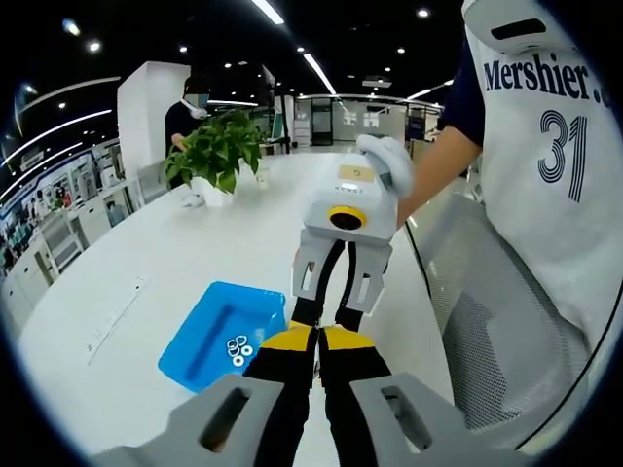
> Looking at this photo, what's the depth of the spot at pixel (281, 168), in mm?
1191
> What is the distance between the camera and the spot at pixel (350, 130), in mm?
5673
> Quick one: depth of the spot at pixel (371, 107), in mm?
5171
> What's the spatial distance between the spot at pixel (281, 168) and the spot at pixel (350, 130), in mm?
5436
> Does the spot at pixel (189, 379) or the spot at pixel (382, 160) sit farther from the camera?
spot at pixel (189, 379)
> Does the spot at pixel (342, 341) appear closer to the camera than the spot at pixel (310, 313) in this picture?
yes
